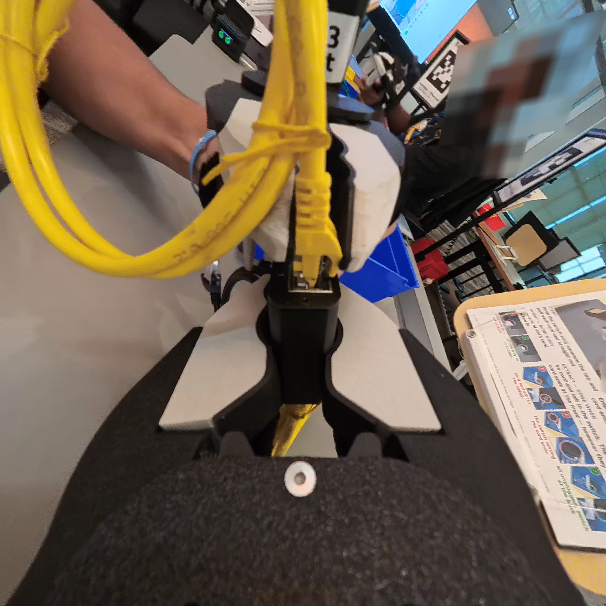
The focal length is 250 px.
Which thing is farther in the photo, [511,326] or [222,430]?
[511,326]

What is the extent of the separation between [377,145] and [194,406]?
121 millimetres

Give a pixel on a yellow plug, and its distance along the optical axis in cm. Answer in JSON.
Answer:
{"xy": [314, 236], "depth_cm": 7.2}

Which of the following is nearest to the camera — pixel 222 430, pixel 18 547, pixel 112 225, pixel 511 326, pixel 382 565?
pixel 382 565

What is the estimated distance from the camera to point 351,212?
0.238 ft

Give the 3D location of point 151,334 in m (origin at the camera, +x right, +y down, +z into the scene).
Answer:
(-0.140, 0.029, 0.234)

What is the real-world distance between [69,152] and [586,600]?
161.5 cm

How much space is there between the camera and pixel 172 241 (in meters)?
0.067

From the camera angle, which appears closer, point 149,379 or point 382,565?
point 382,565

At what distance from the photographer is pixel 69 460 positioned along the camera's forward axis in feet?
0.554

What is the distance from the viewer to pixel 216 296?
22.5 centimetres

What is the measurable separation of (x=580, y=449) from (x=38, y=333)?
0.537 m

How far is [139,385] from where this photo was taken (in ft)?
0.233

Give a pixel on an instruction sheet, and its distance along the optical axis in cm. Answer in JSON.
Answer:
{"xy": [541, 393], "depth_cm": 32.6}

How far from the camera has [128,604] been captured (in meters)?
0.036

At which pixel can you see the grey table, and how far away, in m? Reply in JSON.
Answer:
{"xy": [82, 328], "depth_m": 0.204}

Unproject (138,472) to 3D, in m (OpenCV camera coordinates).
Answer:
(-0.034, 0.035, 0.053)

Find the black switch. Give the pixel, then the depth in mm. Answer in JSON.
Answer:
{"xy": [303, 344], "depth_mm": 83}

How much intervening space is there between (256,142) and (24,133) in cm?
7.8

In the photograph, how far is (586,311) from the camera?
1.171 ft

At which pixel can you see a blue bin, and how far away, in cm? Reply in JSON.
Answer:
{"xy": [383, 269], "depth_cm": 37.9}

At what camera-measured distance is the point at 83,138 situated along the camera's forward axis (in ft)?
0.917
